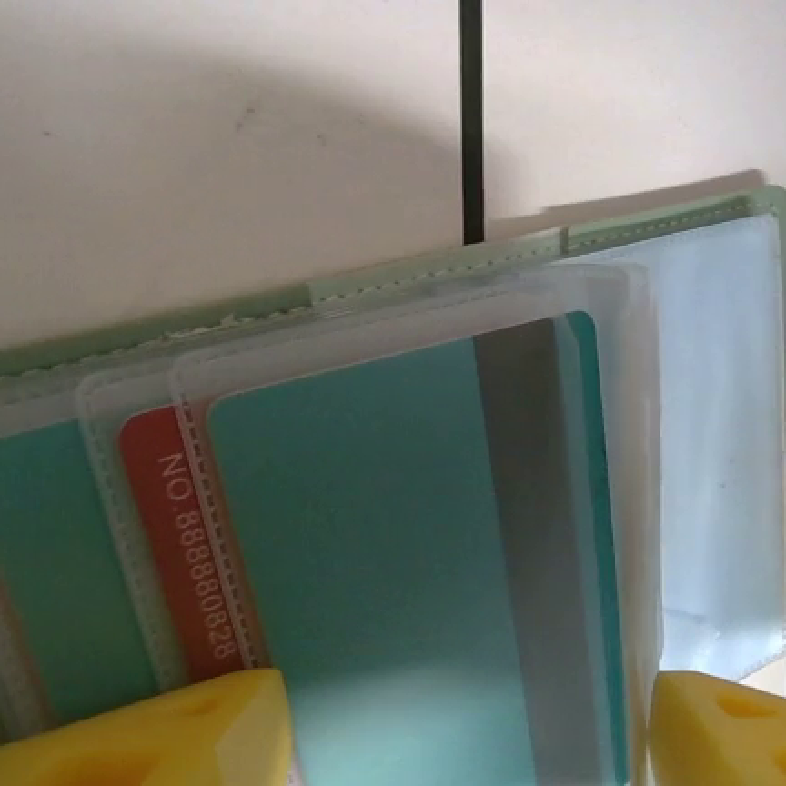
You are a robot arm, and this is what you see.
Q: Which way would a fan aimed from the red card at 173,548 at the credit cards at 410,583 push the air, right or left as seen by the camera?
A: Right
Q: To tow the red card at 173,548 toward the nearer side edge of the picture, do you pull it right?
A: No
